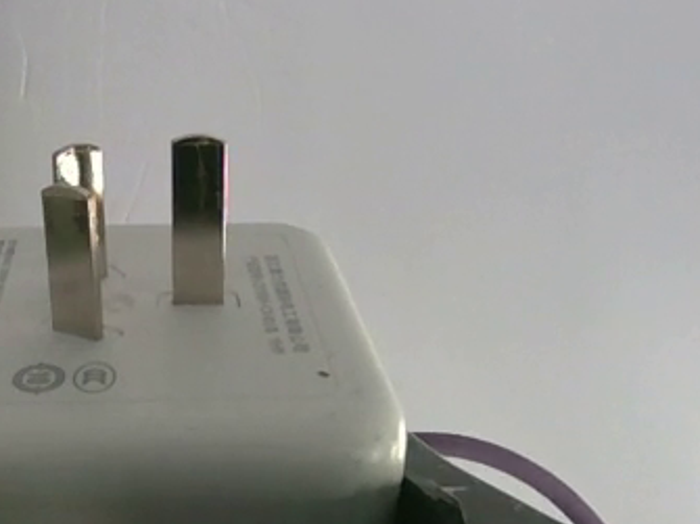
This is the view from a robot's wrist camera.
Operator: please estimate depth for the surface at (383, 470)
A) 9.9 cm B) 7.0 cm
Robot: A) 9.9 cm
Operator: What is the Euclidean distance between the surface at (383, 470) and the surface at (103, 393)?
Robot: 3.1 cm
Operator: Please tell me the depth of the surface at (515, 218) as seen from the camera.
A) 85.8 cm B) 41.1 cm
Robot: A) 85.8 cm
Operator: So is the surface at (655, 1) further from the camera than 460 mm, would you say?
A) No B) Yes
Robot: B) Yes
